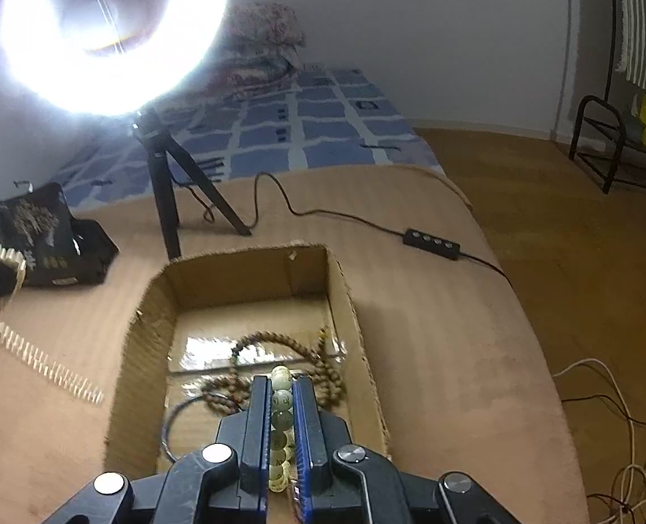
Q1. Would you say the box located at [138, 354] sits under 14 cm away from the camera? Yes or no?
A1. no

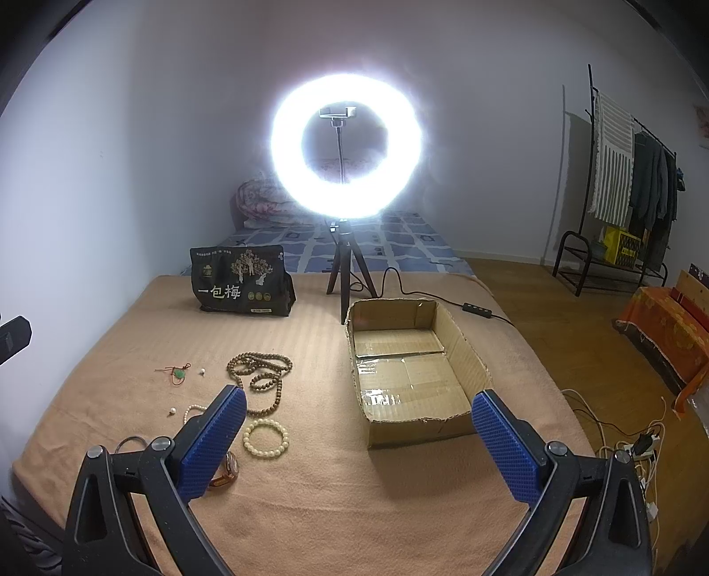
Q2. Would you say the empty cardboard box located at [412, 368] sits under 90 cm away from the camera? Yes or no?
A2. yes

